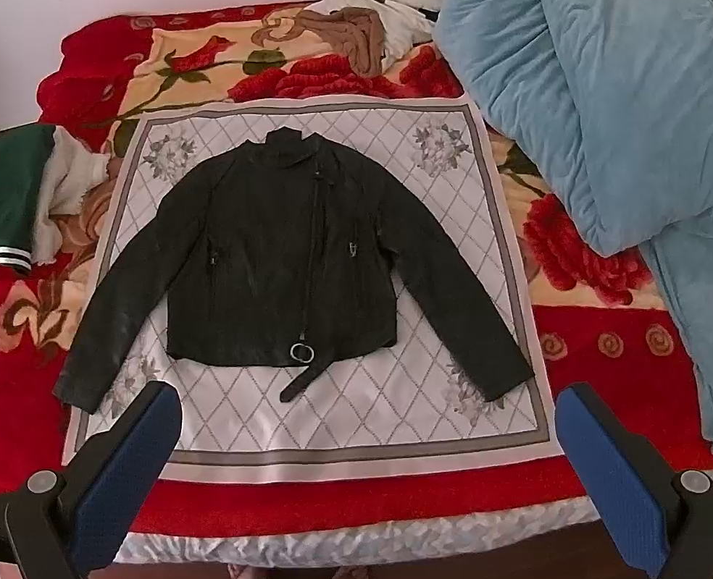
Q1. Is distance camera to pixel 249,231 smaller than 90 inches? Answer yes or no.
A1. yes

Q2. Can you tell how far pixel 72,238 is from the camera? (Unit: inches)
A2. around 35.1 inches

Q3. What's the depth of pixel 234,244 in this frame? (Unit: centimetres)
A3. around 90.8 centimetres

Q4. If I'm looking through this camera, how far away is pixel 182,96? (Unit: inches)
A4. around 42.1 inches

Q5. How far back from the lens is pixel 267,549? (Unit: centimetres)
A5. around 68.8 centimetres

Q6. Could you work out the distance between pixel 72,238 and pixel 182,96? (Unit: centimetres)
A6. around 48.3 centimetres

